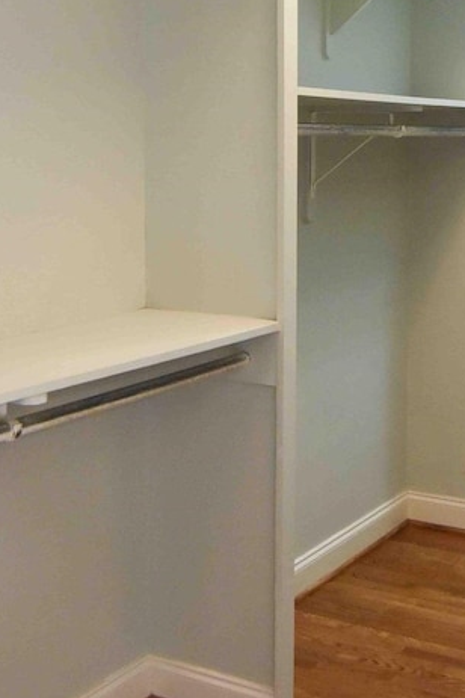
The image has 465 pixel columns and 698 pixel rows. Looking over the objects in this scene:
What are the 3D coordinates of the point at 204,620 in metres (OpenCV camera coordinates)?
(-0.07, 0.68, 2.99)

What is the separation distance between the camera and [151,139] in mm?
2853

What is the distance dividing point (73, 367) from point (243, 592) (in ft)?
3.31

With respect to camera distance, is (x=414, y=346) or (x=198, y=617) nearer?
(x=198, y=617)

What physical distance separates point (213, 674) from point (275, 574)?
1.11 ft

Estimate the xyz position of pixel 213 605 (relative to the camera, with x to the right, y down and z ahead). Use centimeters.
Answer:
(-5, 63, 297)

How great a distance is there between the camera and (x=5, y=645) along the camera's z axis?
2.61 meters

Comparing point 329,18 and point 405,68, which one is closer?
point 329,18

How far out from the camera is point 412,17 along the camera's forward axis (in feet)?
13.8

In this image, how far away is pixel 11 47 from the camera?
2.44 meters

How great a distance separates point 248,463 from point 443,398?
1735mm

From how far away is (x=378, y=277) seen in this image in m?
4.17

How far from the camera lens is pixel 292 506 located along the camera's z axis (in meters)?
2.82

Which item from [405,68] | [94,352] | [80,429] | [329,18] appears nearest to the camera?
[94,352]

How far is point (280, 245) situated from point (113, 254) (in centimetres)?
42

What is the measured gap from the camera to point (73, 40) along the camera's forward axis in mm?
2608

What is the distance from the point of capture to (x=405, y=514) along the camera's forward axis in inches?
178

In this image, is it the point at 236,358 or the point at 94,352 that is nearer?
the point at 94,352

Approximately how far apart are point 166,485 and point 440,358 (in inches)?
67.9

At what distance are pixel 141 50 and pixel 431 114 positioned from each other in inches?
66.7

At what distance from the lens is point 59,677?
110 inches

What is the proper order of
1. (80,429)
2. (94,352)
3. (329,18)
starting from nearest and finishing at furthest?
(94,352)
(80,429)
(329,18)

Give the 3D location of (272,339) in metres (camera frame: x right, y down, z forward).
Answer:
(0.09, -0.02, 2.74)
